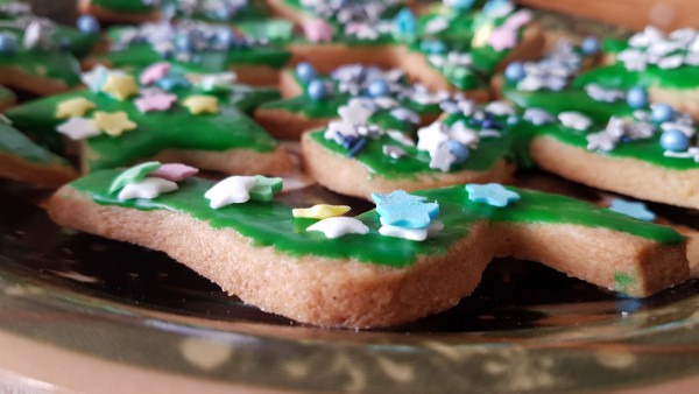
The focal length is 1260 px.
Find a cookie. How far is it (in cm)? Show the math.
Pixel: (366, 243)
Opposite edges: (54, 219), (687, 266)
Size in pixels = sqrt((687 - 54)^2 + (266 - 219)^2) = 635 px
Actual size ≈ 6.9 cm
Depth = focal length * actual size / size in pixels = 1260 * 6.9 / 635 = 13.7 cm
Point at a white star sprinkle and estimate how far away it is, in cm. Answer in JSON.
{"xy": [339, 226], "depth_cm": 12.9}
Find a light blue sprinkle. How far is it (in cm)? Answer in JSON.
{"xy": [491, 194], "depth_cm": 14.4}
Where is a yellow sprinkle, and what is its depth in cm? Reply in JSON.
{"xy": [320, 211], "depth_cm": 13.4}
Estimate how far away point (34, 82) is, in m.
0.183
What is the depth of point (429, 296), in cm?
12.9
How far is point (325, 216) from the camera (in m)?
0.134
